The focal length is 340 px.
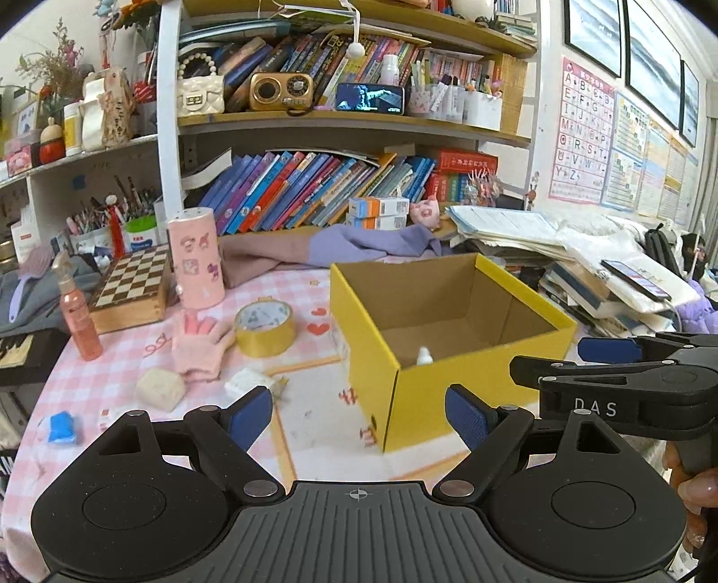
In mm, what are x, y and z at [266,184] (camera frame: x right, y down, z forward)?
(-224, -299, 735)

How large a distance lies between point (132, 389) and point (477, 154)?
3.377 feet

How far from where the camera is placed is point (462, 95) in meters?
0.675

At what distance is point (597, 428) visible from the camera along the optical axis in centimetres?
7.3

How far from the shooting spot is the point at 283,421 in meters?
0.356

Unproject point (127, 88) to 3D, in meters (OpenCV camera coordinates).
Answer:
(-0.510, -0.485, 0.475)

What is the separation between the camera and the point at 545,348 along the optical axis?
0.331 metres

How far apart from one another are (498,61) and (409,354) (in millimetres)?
883

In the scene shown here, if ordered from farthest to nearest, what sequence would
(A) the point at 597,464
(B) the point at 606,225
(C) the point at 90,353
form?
(B) the point at 606,225
(C) the point at 90,353
(A) the point at 597,464

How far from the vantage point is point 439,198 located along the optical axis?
0.960 m

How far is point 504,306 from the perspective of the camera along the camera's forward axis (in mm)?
461

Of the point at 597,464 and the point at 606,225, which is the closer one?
the point at 597,464

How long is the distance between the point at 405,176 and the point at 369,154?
0.133m

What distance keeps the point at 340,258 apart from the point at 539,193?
1094 millimetres

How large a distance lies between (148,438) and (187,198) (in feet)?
2.504

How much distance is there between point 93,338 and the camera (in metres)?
0.395

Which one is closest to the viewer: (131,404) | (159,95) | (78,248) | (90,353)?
(131,404)

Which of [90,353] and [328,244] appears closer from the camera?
[90,353]

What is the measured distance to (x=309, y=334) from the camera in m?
0.504

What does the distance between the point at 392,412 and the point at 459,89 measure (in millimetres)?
758

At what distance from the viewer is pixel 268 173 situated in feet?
2.379

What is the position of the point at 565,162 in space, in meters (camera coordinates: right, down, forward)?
(0.956, -0.691, 1.242)

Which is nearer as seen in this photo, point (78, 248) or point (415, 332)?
point (415, 332)
